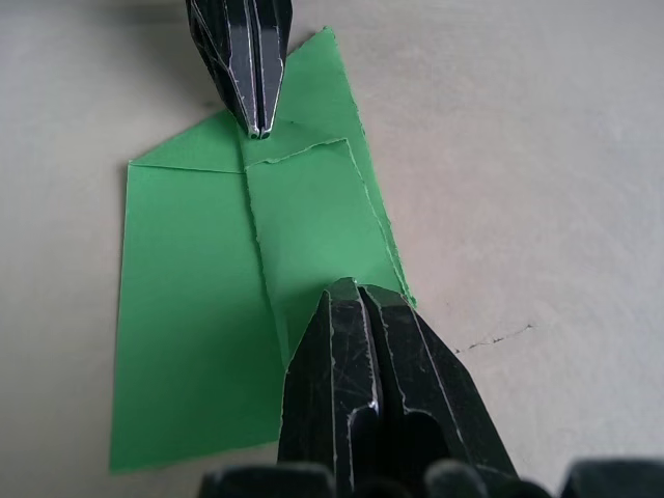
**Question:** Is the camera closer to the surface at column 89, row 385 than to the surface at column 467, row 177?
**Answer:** Yes.

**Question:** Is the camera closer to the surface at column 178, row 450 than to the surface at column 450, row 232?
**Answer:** Yes.

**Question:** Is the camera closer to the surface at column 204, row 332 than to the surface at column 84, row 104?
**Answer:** Yes.

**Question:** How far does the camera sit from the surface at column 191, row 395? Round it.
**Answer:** The surface at column 191, row 395 sits about 0.09 m away.

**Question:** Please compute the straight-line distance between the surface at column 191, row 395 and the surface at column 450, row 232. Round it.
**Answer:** Somewhere around 0.08 m.

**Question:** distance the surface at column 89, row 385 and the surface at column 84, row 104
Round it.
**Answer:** 0.09 m

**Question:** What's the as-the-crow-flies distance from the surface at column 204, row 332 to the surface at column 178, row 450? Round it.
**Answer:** I'd say 0.03 m.

